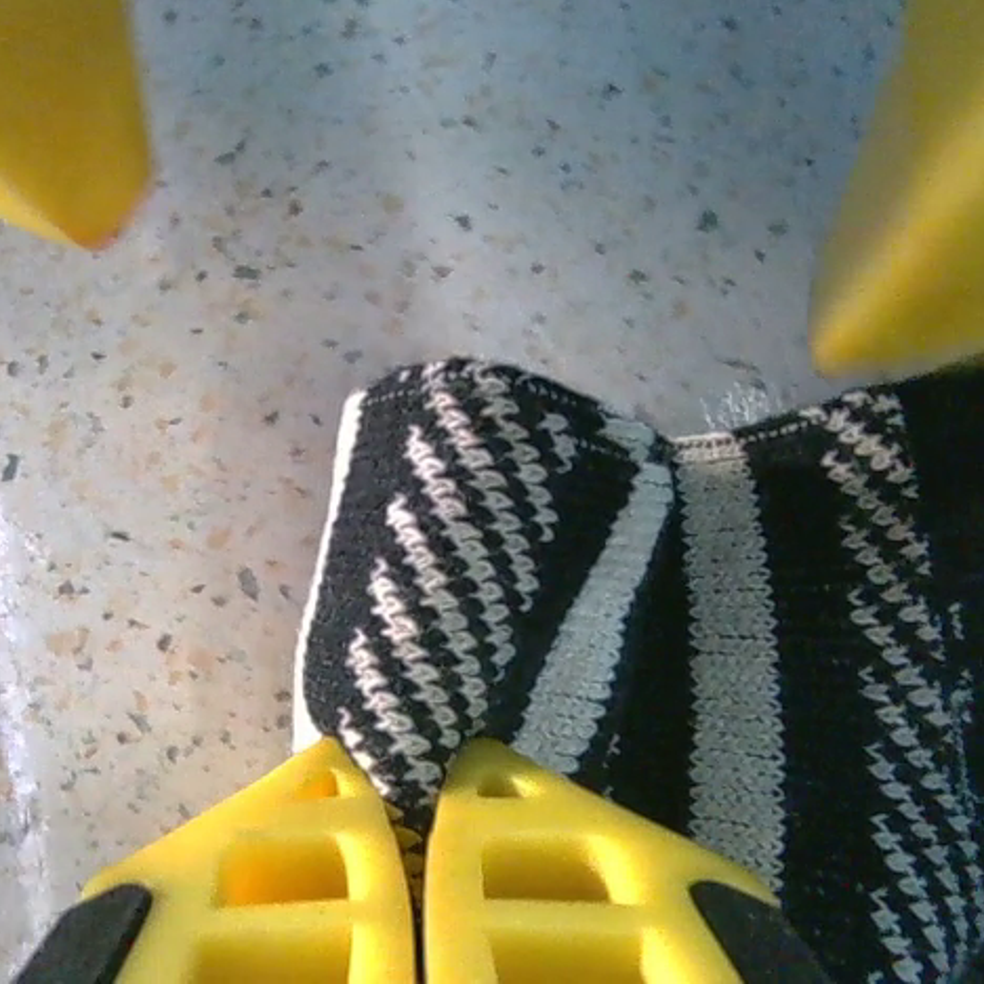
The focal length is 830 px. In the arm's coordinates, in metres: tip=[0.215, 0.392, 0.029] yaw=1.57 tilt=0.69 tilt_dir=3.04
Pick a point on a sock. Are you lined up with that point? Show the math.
Sock: pixel (789, 631)
Where the gripper would land if lowered vertically: (405, 773)
Offset right in the picture ≈ 0.047 m
Offset up in the picture ≈ 0.018 m
Picture right, in the arm's axes = (cos(yaw), sin(yaw)) = (cos(1.57), sin(1.57)) = (0.001, 1.000)
Picture up, in the arm's axes = (-sin(yaw), cos(yaw)) = (-1.000, 0.001)
Move = offset right × picture right + offset up × picture up = 0.047 × (0.001, 1.000) + 0.018 × (-1.000, 0.001) = (-0.018, 0.047) m
Goal = tip + move = (0.215, 0.392) + (-0.018, 0.047) = (0.197, 0.439) m
Distance to move = √((-0.018)² + 0.047²) = 0.050 m
Lined up (within 0.02 m)? 0.050 ≥ 0.02, so no
